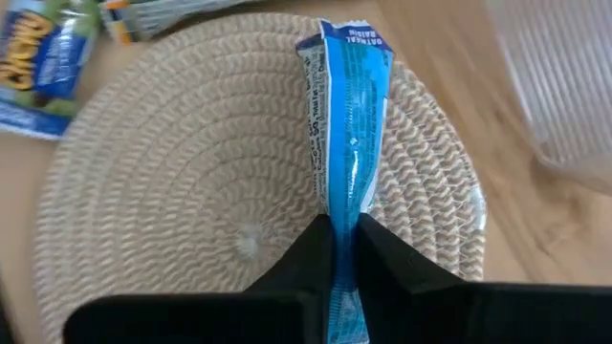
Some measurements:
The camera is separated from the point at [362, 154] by ten centimetres.
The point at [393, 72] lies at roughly fourteen centimetres from the camera.
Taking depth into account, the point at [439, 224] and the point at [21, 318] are twenty centimetres apart.
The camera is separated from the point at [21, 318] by fifteen centimetres.
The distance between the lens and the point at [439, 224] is thirteen centimetres.
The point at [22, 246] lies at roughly fifteen centimetres from the camera.
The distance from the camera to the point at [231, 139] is fourteen centimetres.
